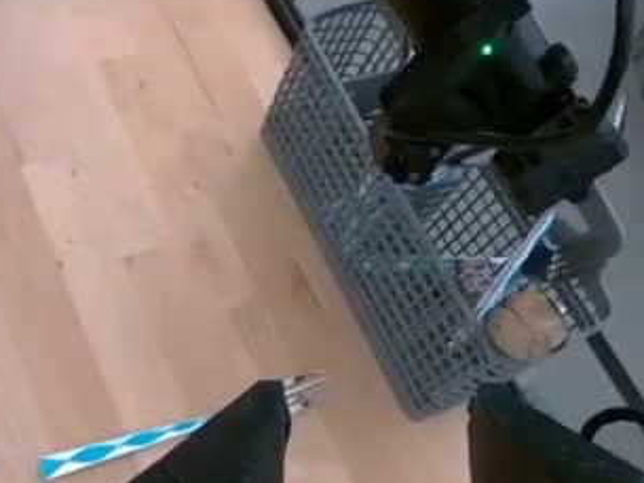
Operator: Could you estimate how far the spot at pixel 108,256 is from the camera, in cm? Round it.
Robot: 52 cm
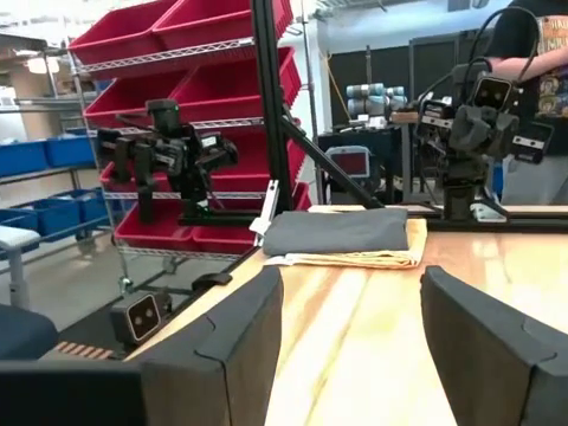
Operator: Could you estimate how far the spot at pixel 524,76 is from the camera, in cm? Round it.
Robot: 126 cm
